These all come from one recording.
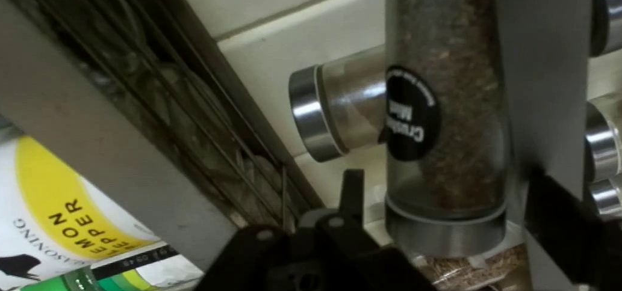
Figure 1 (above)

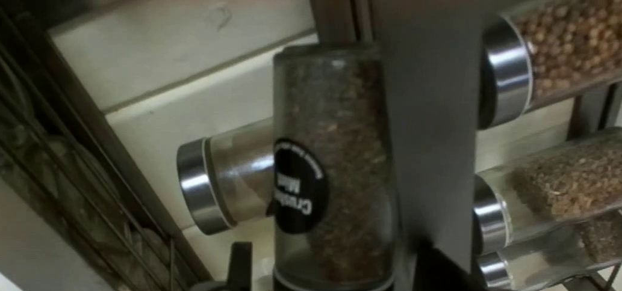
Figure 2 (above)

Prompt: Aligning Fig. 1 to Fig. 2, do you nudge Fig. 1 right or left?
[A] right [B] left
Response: B

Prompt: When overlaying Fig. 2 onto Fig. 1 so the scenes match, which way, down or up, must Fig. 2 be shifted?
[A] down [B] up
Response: B

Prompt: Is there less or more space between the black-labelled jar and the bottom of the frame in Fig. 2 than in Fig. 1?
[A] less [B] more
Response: A

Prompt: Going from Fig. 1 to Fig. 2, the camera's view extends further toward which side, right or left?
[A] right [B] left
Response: A

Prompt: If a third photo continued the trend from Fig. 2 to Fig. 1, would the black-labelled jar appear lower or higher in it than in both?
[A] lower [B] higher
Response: B

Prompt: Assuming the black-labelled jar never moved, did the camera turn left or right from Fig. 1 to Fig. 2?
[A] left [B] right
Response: B

